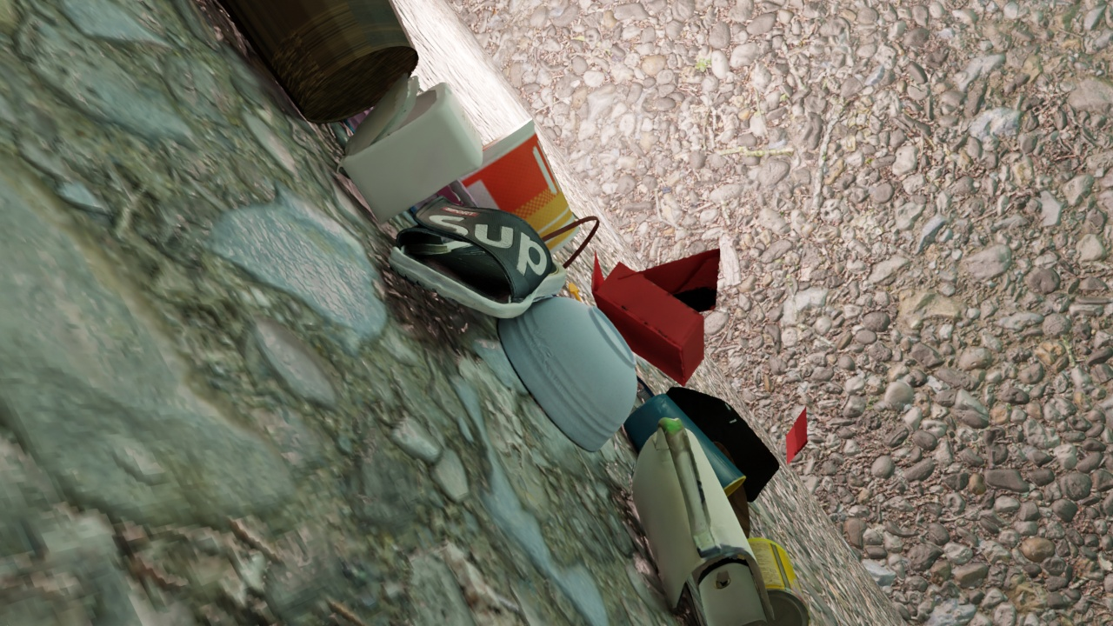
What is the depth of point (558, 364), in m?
0.676
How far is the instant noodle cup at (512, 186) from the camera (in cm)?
82.2
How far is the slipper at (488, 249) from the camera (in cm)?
62.3
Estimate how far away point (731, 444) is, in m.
0.970
